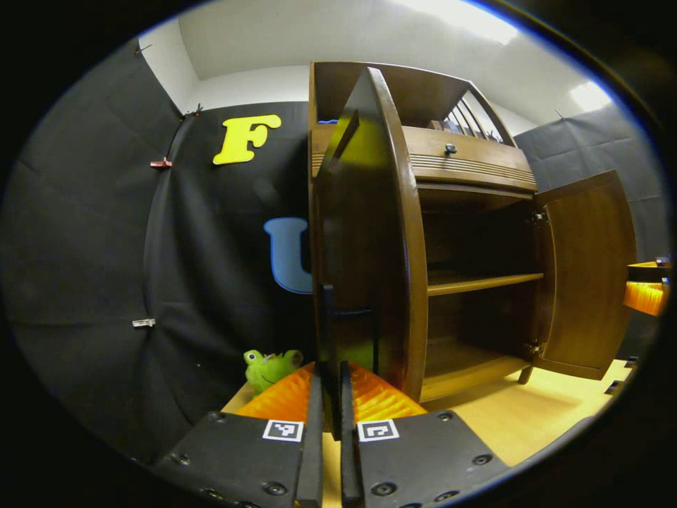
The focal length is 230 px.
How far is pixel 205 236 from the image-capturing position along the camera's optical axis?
1.894 ft

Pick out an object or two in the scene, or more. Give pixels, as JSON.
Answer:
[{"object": "green frog plush", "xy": [271, 367]}]

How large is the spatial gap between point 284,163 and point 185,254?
0.431 metres

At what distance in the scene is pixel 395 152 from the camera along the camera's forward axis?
0.102m

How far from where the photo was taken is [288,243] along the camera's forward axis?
0.591m

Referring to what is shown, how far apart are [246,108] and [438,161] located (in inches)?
28.13

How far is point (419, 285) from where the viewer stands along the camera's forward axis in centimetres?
9.7

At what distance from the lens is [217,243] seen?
57.8 cm

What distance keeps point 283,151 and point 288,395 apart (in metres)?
0.693

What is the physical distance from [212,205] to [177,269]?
0.821ft

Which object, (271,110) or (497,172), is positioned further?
(271,110)

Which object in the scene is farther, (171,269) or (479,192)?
(171,269)

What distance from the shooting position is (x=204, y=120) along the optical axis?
23.87 inches

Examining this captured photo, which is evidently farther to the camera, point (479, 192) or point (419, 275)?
point (479, 192)

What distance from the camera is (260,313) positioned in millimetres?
571

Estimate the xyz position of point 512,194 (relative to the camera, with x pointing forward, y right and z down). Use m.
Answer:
(0.353, 0.363, -0.141)

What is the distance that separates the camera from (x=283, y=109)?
620mm

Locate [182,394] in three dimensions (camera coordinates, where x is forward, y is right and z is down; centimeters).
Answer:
(52.3, -56.9, 59.2)
